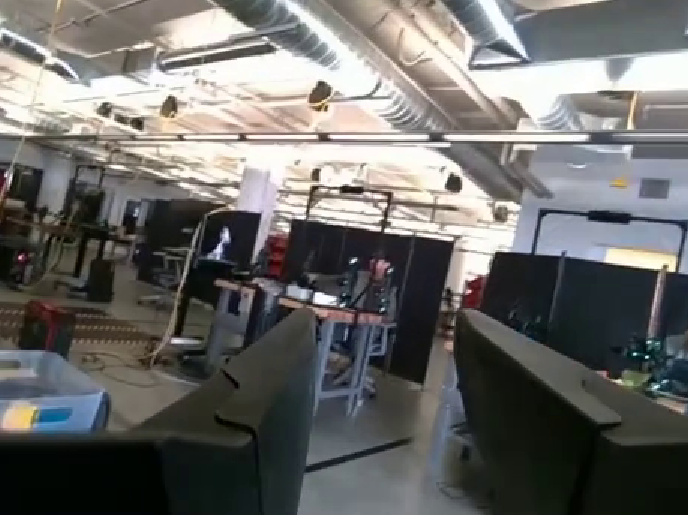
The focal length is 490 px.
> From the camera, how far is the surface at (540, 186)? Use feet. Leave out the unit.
15.3
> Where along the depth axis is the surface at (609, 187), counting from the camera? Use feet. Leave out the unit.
14.4
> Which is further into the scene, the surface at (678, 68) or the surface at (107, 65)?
surface at (107, 65)
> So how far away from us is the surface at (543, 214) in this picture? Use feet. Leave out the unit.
15.2
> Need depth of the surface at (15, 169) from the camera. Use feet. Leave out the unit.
15.3
